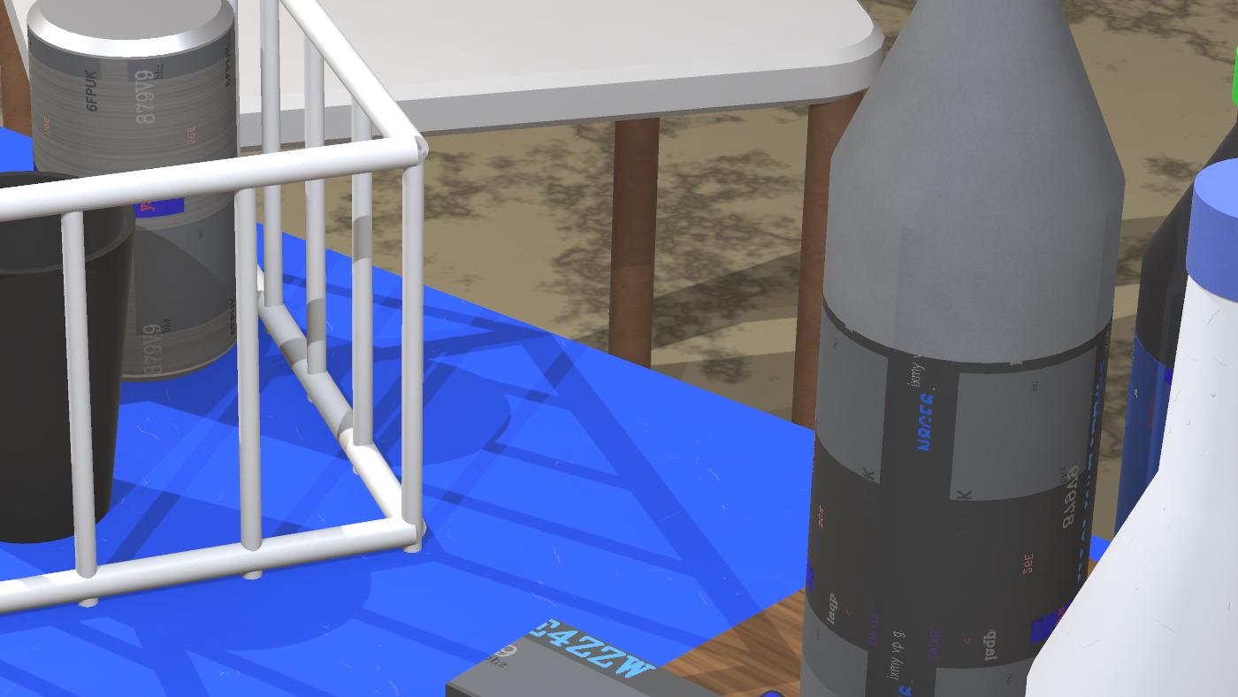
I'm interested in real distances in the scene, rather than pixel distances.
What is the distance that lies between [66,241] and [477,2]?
976 mm

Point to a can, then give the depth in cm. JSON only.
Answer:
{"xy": [145, 117], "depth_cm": 124.8}

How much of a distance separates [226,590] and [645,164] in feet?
4.303

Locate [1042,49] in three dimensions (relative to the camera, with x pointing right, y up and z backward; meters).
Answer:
(0.106, 0.075, -0.987)

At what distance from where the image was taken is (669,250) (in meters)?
2.856

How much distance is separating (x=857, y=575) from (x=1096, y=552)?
19.0 cm

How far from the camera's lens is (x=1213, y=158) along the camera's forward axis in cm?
105.5

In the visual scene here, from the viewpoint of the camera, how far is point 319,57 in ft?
4.037

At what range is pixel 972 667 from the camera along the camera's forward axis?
1.047m

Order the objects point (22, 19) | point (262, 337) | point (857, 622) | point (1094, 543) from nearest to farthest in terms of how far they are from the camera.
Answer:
point (857, 622)
point (1094, 543)
point (262, 337)
point (22, 19)

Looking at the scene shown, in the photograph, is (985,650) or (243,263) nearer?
(985,650)

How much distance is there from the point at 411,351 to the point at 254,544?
0.248 feet

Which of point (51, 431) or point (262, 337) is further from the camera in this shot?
point (262, 337)

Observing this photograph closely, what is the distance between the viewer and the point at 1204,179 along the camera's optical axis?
2.461ft

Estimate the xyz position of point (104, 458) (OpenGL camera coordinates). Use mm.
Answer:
(-157, -34, -1205)

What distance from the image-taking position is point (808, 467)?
1.259 meters

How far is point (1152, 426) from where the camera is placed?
3.517ft

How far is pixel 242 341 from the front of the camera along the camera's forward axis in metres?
1.151
